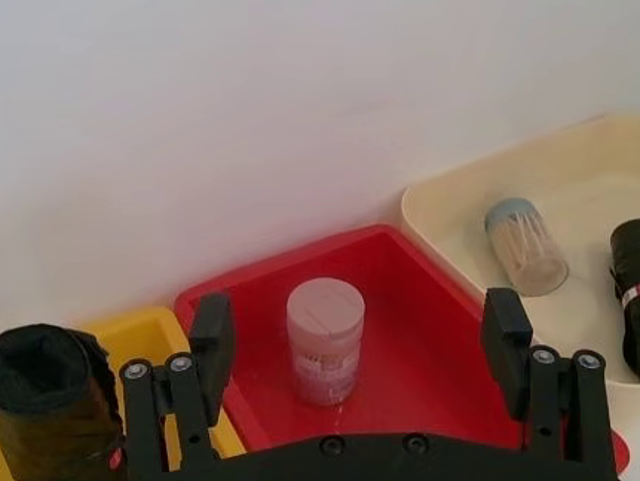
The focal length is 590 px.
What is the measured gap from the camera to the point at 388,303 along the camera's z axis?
488 millimetres

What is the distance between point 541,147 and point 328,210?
9.84 inches

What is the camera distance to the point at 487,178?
1.820 feet

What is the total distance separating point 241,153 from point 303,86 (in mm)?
60

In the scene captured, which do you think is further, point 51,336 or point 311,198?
point 311,198

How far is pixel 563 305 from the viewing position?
0.52 metres

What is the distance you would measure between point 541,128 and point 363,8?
0.886 ft

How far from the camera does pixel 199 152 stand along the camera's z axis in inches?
14.47

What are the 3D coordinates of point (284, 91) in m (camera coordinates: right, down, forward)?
(-0.022, -0.095, 0.379)

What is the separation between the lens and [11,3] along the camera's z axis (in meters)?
0.27

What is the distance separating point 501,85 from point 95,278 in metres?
0.36

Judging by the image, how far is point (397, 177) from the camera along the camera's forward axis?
489 mm

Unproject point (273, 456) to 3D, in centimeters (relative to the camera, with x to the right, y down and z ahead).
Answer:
(-0.9, 4.3, 11.6)

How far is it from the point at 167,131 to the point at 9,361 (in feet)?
0.53

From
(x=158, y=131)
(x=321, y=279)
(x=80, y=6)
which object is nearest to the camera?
(x=80, y=6)

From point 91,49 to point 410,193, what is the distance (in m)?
0.29

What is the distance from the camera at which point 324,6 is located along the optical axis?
1.186ft

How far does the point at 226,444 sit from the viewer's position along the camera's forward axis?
31.3cm

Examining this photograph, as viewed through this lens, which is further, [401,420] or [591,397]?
[401,420]

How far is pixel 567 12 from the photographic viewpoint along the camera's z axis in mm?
488

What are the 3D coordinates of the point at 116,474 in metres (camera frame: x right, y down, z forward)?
(-0.099, 0.114, 0.283)

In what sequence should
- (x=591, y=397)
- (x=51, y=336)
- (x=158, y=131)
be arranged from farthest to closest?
1. (x=158, y=131)
2. (x=51, y=336)
3. (x=591, y=397)

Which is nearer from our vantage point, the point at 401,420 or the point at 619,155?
the point at 401,420
